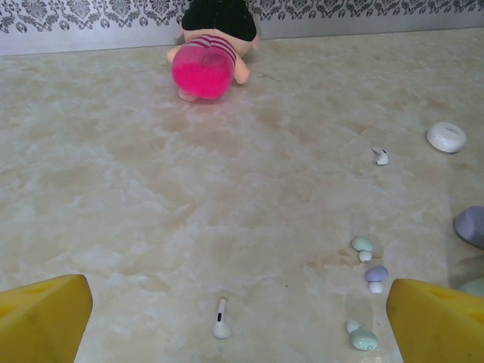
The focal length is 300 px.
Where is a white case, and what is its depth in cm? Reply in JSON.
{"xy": [446, 136], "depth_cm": 39.9}
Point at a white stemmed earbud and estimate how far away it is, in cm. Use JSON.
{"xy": [220, 320], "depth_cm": 25.4}
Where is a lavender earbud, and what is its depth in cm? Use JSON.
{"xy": [376, 276], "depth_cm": 28.5}
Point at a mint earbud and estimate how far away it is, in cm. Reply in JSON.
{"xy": [362, 243], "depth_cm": 30.5}
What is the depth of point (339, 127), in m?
0.42
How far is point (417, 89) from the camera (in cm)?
49.4
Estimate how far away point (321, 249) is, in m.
0.31
